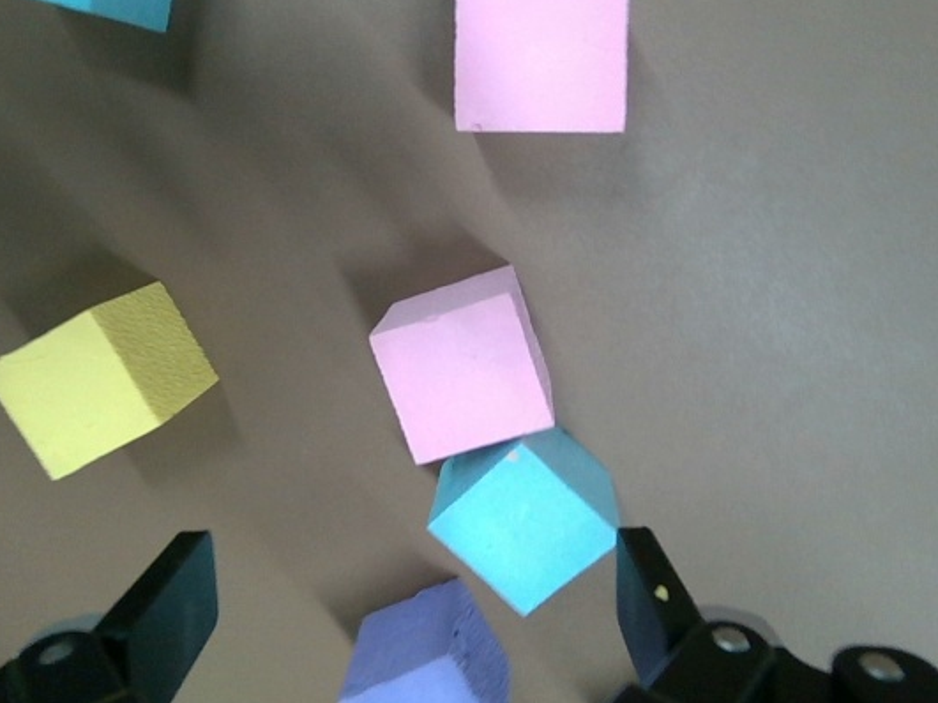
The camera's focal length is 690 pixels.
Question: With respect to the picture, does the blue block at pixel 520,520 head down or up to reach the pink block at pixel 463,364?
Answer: Up

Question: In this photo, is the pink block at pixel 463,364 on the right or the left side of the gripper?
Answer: Right

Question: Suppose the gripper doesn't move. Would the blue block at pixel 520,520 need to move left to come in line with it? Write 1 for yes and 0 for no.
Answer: 1

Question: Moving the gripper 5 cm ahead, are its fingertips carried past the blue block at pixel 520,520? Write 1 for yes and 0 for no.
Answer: 0

